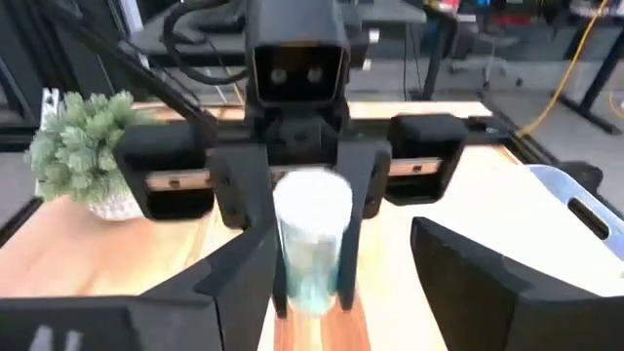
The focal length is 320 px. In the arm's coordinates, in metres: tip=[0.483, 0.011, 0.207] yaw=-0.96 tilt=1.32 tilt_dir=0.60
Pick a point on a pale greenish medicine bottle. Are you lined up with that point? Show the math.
Pale greenish medicine bottle: at (313, 194)
Spot straight below the gripper: (348, 245)
Error right in the image ≈ -0.014 m
Error up in the image ≈ 0.008 m
Image right, in the arm's axes = (cos(yaw), sin(yaw)) = (cos(-0.96), sin(-0.96)) = (0.574, -0.819)
Image up, in the arm's axes = (-sin(yaw), cos(yaw)) = (0.819, 0.574)
Move = error right × image right + error up × image up = -0.014 × (0.574, -0.819) + 0.008 × (0.819, 0.574) = (-0.001, 0.016) m
Target = tip + move = (0.483, 0.011) + (-0.001, 0.016) = (0.482, 0.027) m
Distance to move = √((-0.001)² + 0.016²) = 0.016 m
Lined up (within 0.02 m)? 0.016 < 0.02, so yes
